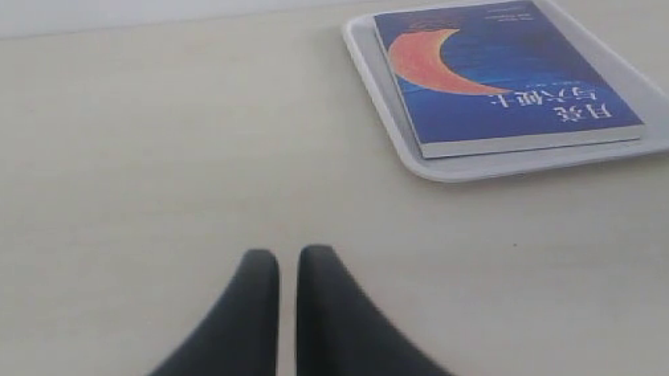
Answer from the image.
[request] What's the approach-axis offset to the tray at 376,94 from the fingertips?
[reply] The approach-axis offset between the TCP and the tray at 376,94 is 38.3 cm.
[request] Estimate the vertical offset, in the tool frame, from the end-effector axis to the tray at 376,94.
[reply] For the arm to point straight at the tray at 376,94, its up/down shift in the tool frame is 6.3 cm down.
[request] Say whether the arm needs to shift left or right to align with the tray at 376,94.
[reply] The tray at 376,94 is positioned to the gripper's right.
